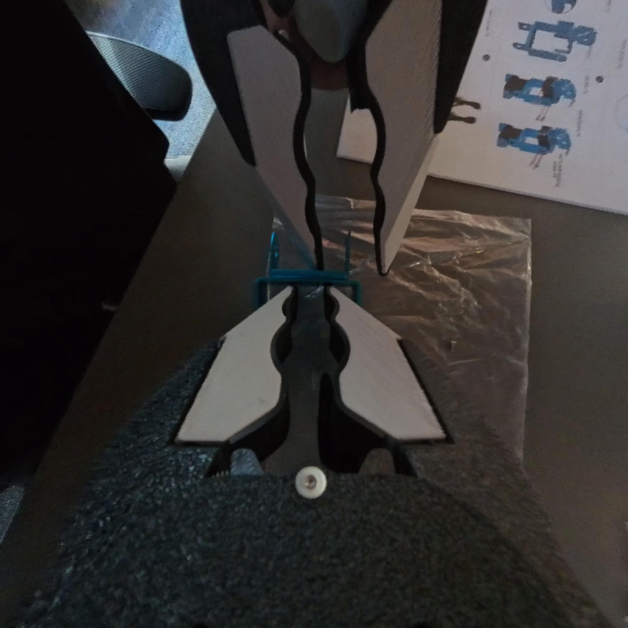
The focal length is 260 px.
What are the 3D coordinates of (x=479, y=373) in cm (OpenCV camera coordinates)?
(10.7, 3.8, 17.0)

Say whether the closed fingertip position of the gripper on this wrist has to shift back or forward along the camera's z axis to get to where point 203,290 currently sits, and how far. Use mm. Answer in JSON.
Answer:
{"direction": "forward", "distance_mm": 20}

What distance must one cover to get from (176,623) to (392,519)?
3.5 cm

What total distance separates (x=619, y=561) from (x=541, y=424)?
89 millimetres

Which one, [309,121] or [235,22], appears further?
[309,121]

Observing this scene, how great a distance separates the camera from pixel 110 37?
31.5 cm

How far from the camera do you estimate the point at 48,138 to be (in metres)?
0.14

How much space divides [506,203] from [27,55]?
0.29 meters

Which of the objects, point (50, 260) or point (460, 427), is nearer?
point (460, 427)

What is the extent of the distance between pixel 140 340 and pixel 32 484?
101mm

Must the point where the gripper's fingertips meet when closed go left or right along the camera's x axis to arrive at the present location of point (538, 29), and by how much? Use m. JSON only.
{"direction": "right", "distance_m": 0.170}

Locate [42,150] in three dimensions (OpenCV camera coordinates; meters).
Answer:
(-0.146, -0.088, 0.142)

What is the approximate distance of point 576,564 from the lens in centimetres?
15.8

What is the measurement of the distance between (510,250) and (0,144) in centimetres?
29.5

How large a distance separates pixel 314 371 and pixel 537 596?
134mm

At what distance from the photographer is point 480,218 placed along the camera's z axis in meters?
0.18

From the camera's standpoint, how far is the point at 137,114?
0.20 meters

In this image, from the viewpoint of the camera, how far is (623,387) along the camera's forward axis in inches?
6.74

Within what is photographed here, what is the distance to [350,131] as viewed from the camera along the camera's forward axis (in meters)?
0.19

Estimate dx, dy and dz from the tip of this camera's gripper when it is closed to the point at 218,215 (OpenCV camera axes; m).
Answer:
(-0.064, -0.052, 0.027)

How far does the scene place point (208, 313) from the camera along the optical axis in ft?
0.56

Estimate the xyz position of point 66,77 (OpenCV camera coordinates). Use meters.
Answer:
(-0.139, -0.133, 0.148)

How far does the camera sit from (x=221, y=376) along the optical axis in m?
0.08

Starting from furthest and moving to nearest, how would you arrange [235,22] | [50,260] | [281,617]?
[50,260] → [235,22] → [281,617]

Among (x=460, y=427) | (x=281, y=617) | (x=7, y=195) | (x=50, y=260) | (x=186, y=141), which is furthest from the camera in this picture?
(x=186, y=141)

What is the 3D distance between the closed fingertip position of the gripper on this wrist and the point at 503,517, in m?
0.12
